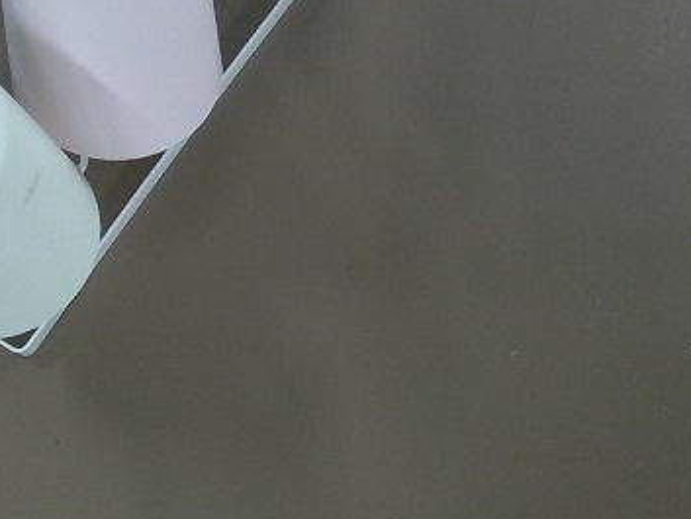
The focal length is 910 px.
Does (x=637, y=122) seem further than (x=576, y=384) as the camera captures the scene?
Yes

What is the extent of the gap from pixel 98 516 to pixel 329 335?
0.125m

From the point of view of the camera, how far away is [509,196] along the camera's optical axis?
1.392 feet

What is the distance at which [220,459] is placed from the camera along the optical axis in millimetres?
381

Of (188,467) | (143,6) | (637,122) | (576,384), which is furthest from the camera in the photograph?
(637,122)

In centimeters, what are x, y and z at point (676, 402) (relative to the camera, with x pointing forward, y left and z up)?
(41.4, -14.7, -6.4)

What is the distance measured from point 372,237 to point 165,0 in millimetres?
170

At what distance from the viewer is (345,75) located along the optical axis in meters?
0.426

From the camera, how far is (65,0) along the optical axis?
256mm

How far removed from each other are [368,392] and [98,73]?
18.6cm

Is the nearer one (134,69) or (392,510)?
(134,69)

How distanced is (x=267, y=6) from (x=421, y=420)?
7.93 inches

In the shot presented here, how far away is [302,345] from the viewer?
39.6 centimetres

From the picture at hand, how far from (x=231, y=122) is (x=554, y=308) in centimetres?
16.8

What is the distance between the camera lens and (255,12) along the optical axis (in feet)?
1.397

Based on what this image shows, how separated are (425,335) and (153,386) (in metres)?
0.121

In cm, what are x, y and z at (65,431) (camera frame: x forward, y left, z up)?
(37.4, 11.8, -7.3)

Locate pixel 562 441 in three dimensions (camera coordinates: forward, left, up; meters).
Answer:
(0.403, -0.095, -0.080)

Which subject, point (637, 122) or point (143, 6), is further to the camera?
point (637, 122)

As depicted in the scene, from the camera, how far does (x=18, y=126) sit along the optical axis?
0.252 metres

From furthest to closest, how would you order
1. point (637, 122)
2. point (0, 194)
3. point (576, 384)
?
1. point (637, 122)
2. point (576, 384)
3. point (0, 194)

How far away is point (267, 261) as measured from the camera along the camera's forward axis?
40.2 cm

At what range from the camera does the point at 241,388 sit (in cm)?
38.9
